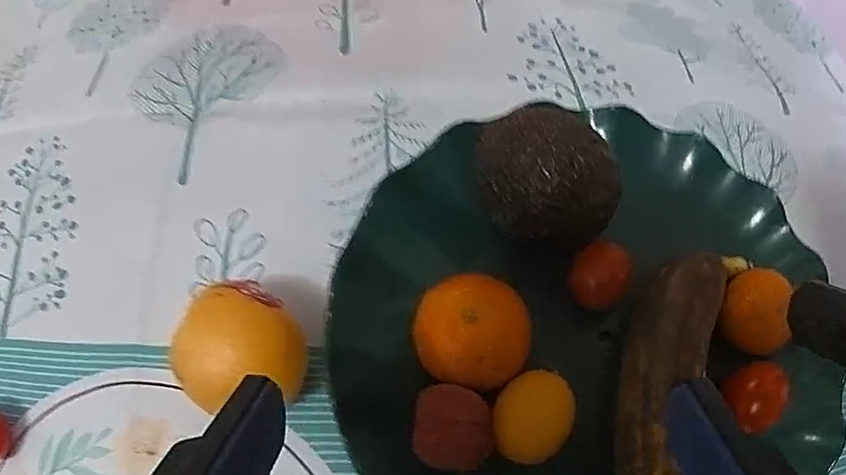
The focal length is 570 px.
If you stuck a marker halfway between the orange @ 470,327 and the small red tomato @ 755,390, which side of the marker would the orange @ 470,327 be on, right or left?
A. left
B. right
A.

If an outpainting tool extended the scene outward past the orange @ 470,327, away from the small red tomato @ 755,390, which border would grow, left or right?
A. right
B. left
B.

